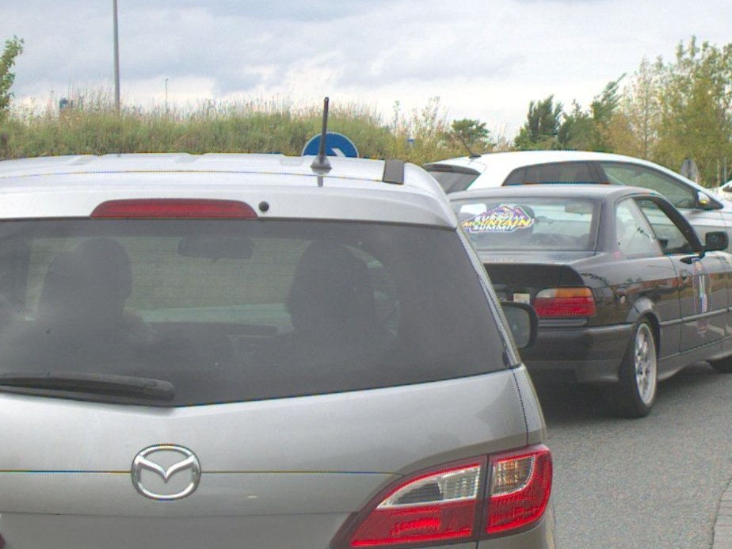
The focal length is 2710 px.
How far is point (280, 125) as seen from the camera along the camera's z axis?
33950 millimetres

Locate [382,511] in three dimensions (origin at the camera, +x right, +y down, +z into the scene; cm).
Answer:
(3, 49, 562)

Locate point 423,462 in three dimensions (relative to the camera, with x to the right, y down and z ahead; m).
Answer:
(0.12, 0.39, 5.65)

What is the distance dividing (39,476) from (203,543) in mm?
369

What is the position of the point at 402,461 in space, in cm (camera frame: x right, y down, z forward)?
(8, 39, 565)

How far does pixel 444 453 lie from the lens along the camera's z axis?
5689 mm

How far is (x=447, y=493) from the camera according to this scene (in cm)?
561

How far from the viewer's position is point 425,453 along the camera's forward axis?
5.66 metres

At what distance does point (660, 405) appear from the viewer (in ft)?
51.8

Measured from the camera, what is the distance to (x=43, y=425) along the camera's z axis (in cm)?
560

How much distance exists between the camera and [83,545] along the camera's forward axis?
566 centimetres

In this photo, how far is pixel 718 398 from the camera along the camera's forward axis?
55.5 ft

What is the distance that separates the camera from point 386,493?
5647mm

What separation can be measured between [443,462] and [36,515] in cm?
85
